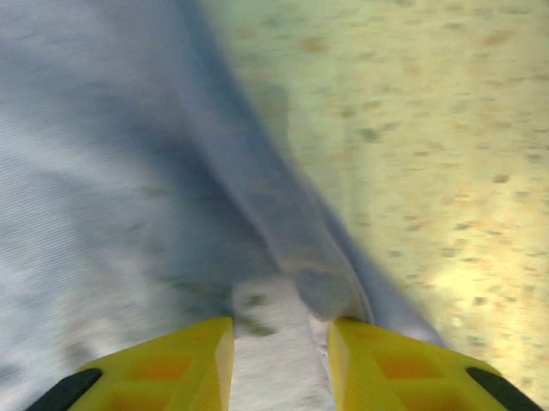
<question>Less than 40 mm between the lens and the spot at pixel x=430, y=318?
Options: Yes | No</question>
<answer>No</answer>
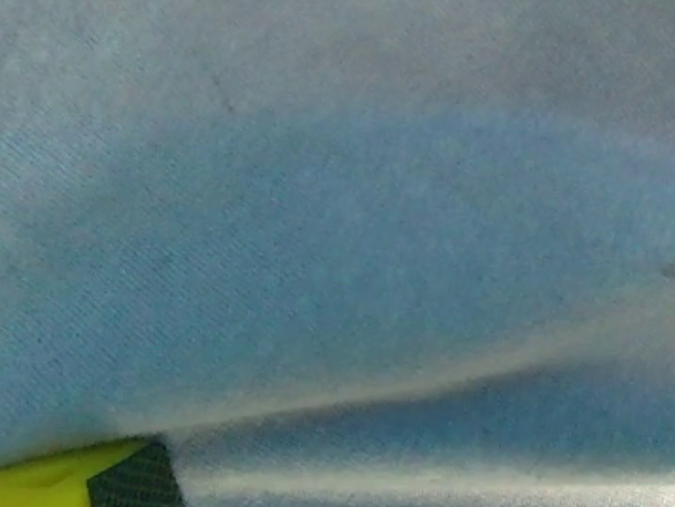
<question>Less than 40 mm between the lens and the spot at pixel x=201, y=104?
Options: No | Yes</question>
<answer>No</answer>
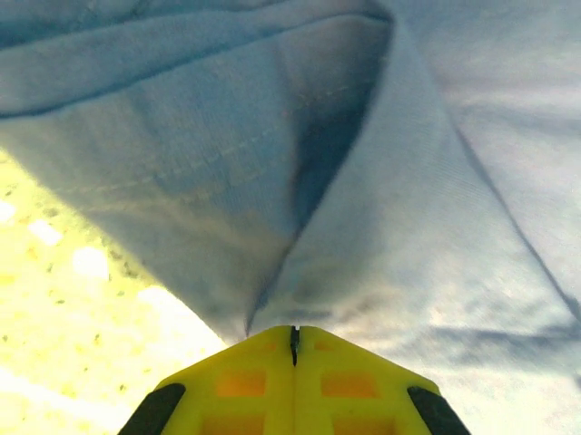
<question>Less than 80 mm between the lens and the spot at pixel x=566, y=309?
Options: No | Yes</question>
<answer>No</answer>
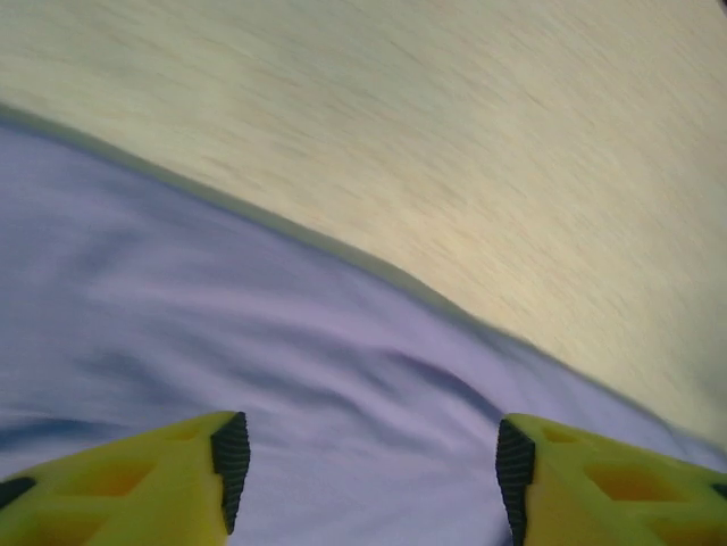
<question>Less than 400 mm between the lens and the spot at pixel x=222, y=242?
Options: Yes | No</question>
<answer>Yes</answer>
